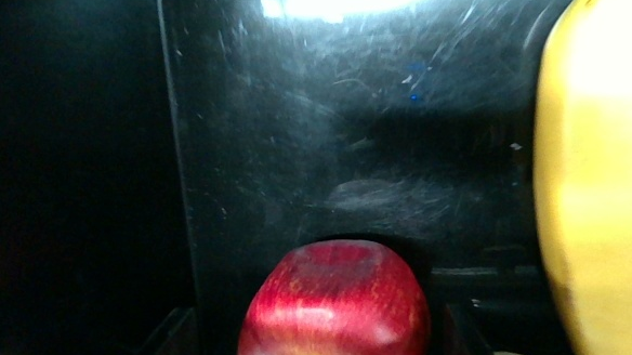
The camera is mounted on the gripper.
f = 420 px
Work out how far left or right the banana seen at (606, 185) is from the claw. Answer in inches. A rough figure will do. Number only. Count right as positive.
4

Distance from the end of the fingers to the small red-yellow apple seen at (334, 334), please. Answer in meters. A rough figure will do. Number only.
0.04

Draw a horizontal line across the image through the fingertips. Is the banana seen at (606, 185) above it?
yes

